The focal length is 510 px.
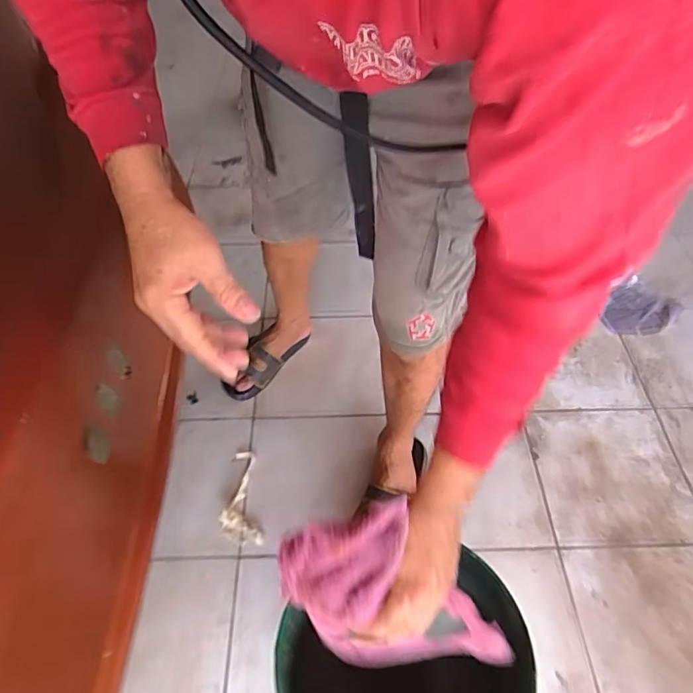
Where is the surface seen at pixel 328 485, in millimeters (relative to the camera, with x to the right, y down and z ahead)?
(-36, 276, 1019)

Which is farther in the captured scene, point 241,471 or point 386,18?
point 241,471

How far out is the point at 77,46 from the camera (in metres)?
0.393

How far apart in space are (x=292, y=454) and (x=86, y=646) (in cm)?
57.6

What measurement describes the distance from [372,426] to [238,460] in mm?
292

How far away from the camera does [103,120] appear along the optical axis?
40.2 centimetres

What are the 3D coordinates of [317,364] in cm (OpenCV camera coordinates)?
(-6.9, 4.4, 123.2)

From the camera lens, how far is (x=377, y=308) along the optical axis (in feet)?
2.270

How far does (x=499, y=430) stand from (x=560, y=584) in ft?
2.129

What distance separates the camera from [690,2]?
0.577 ft

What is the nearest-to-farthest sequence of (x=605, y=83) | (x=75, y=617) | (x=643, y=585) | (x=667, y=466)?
(x=605, y=83) < (x=75, y=617) < (x=643, y=585) < (x=667, y=466)

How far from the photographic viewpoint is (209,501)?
3.329ft

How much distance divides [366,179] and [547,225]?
353 millimetres

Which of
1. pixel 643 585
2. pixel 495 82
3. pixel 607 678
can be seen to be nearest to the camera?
pixel 495 82

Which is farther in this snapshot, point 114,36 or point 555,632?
point 555,632

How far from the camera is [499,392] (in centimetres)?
42.3

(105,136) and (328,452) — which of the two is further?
(328,452)

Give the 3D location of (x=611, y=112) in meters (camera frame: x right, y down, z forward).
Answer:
(0.114, -0.100, 0.220)

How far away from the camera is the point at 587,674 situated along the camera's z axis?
2.736 ft

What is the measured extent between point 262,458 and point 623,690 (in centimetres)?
74.3

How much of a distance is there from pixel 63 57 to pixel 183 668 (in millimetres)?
880

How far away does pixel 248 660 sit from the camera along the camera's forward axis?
857 mm

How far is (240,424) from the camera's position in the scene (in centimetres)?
113.2
